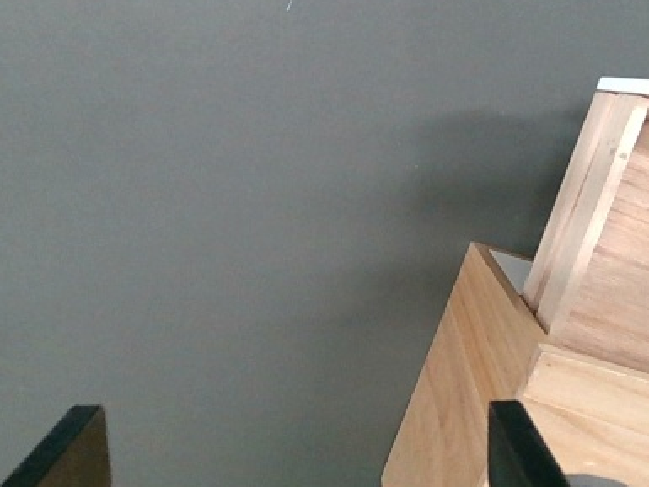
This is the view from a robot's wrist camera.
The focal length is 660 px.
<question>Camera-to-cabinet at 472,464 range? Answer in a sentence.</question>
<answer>From where the picture was taken, the cabinet at 472,464 is about 17.1 inches away.</answer>
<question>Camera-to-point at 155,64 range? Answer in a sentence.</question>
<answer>From where the picture was taken, the point at 155,64 is about 21.2 inches away.</answer>
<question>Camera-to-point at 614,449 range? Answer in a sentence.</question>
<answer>From where the picture was taken, the point at 614,449 is about 15.6 inches away.</answer>
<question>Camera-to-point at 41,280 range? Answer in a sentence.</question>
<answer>From where the picture was taken, the point at 41,280 is about 23.7 inches away.</answer>
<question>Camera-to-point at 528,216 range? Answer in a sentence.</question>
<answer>From where the picture was taken, the point at 528,216 is about 22.5 inches away.</answer>
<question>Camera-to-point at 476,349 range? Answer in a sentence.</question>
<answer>From where the picture was taken, the point at 476,349 is about 19.2 inches away.</answer>
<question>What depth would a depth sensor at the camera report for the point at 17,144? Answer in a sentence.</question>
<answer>From where the picture was taken, the point at 17,144 is about 22.1 inches away.</answer>
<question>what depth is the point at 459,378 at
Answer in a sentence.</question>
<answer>Along the camera's viewing axis, the point at 459,378 is 20.0 inches out.</answer>
